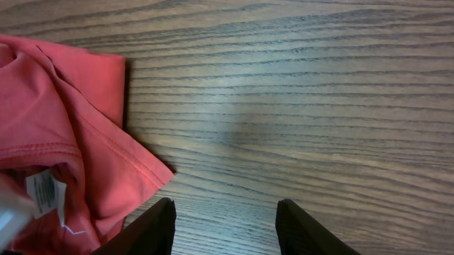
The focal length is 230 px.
Q1. How far away along the pointing direction is the small white tag located at x=46, y=190 from the gripper fingertips?
A1. Around 6.2 cm to go.

Q2. Is the red cloth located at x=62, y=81 left or right of the robot hand?
A2. I'd say left.

Q3. Tell me the sideways distance I'd have to cover to line up with the small white tag located at x=46, y=190.
A3. Probably 13.3 cm to the left.

Q4. Along the gripper's forward direction, how far do the fingertips have left to the red cloth?
A4. That'd be 10.5 cm.

